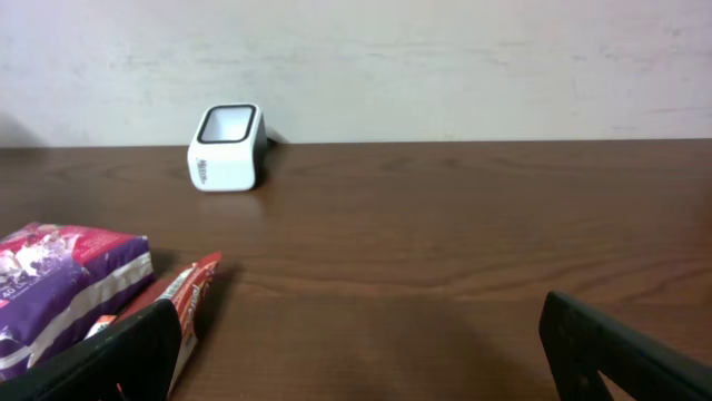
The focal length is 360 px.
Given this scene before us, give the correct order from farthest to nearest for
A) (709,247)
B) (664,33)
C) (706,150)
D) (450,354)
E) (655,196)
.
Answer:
(706,150)
(664,33)
(655,196)
(709,247)
(450,354)

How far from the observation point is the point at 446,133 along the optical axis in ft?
1.919

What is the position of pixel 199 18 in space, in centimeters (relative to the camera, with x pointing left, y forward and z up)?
(22.5, 52.6, 26.5)

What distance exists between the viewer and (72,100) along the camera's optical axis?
611 millimetres

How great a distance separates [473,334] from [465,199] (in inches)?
7.80

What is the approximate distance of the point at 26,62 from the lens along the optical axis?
1.912 feet

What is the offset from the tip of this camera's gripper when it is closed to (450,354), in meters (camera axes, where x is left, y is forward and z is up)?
(-0.072, 0.169, -0.079)

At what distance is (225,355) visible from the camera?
0.273 meters

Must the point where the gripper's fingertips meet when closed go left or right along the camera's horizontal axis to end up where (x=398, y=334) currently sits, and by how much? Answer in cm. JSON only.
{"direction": "right", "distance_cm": 3.6}

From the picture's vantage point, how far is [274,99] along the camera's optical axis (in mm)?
580

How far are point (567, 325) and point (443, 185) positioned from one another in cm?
39.8

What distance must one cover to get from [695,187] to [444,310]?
0.383 m

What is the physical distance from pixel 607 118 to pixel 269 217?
1.728 ft

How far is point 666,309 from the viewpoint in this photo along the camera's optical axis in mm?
287

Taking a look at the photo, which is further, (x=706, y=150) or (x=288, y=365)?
(x=706, y=150)

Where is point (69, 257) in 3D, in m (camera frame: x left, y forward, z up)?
(0.229, 0.289, -0.048)

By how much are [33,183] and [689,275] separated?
81.7 centimetres

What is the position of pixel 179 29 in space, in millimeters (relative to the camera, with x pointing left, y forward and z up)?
(259, 536, 253)

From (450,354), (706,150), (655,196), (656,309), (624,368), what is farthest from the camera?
(706,150)

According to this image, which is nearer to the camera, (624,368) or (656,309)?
(624,368)

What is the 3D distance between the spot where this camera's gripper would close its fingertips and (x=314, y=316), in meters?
0.218

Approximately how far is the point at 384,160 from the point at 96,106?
0.502m

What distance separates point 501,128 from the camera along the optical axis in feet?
1.879

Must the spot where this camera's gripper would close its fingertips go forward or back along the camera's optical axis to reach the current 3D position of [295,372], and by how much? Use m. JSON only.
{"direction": "forward", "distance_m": 0.165}

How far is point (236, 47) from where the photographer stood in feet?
1.781

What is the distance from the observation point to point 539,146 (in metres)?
0.557

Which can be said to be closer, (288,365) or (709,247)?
(288,365)
